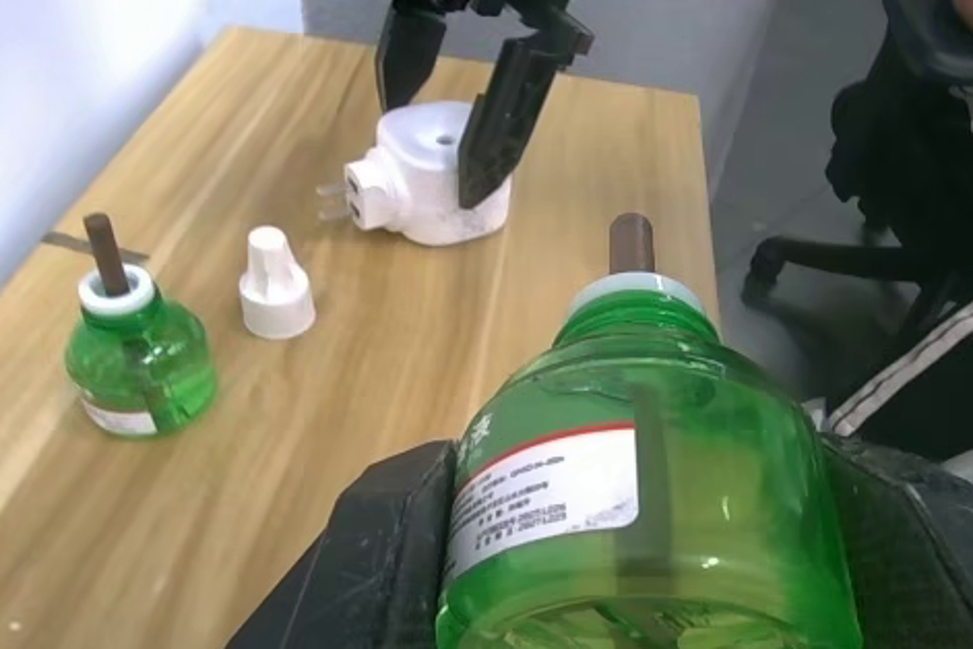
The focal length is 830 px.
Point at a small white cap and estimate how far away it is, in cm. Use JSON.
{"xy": [275, 288], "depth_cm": 30.8}
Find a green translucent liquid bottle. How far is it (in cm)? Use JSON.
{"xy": [647, 573], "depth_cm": 6.7}
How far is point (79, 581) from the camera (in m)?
0.24
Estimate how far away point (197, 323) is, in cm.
28.6
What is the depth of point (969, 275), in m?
0.89
